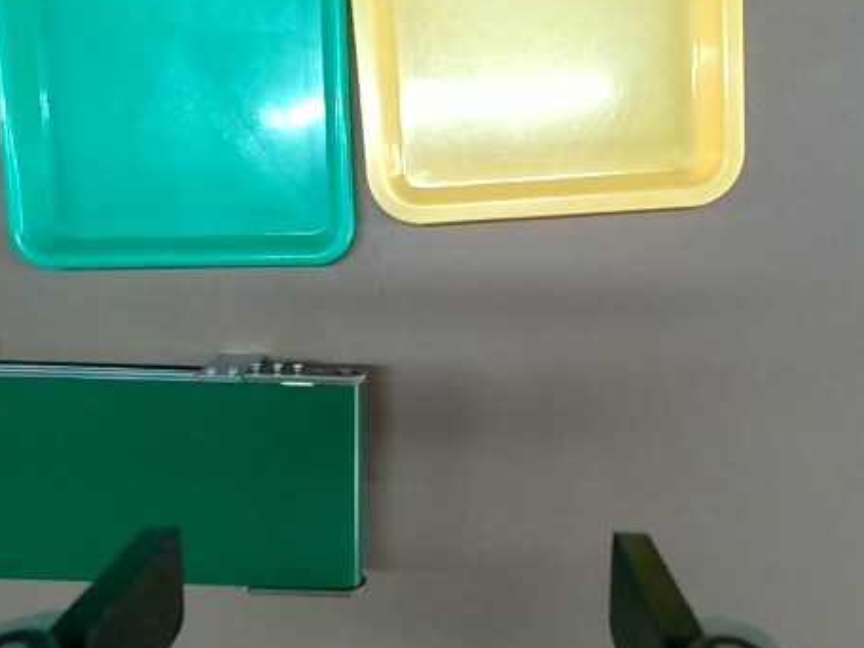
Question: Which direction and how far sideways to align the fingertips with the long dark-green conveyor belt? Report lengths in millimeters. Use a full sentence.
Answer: Taken left-right from the claw, the long dark-green conveyor belt is located 236 mm to the left.

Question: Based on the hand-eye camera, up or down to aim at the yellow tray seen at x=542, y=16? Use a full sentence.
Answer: Seen from the hand camera, aiming at the yellow tray calls for a shift up.

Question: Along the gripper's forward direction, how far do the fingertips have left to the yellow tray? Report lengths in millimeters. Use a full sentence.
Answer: The fingertips would draw level with the yellow tray after a forward move of 386 mm.

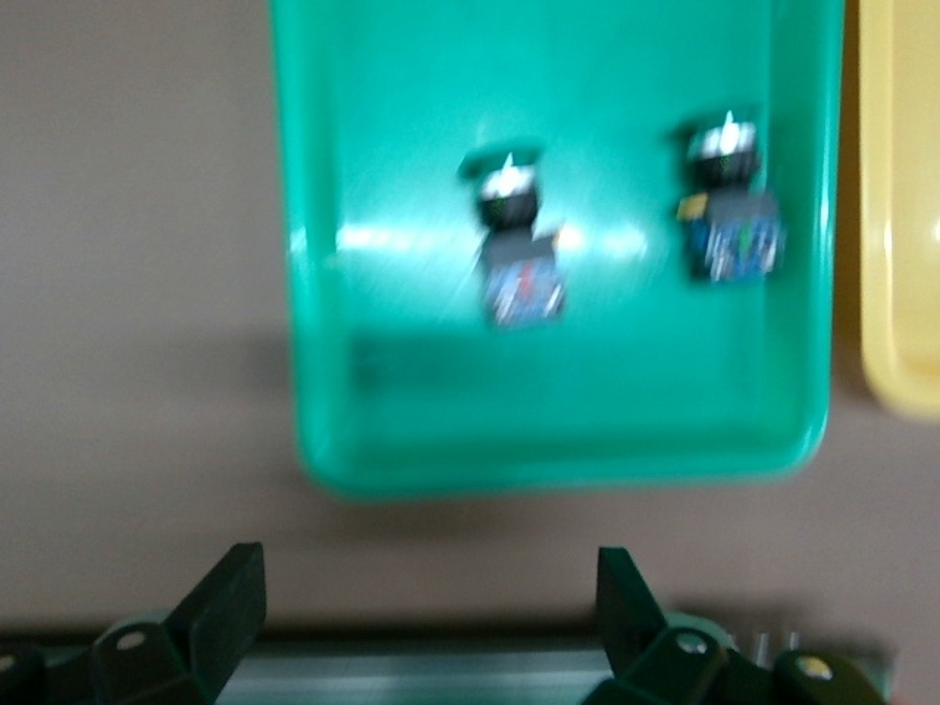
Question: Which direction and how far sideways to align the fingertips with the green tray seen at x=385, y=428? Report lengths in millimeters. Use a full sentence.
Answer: Taken left-right from the claw, the green tray is located 32 mm to the left.

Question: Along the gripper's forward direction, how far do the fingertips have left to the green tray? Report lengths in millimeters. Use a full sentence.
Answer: The fingertips would draw level with the green tray after a forward move of 124 mm.

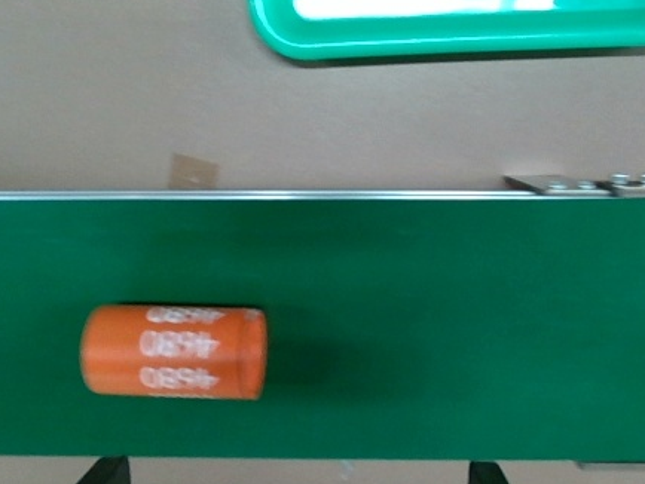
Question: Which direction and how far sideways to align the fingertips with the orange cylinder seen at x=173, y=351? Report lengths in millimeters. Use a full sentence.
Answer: Taken left-right from the claw, the orange cylinder seen at x=173, y=351 is located 67 mm to the left.

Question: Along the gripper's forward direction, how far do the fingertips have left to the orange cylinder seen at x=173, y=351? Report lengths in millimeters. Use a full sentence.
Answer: The fingertips would draw level with the orange cylinder seen at x=173, y=351 after a forward move of 107 mm.

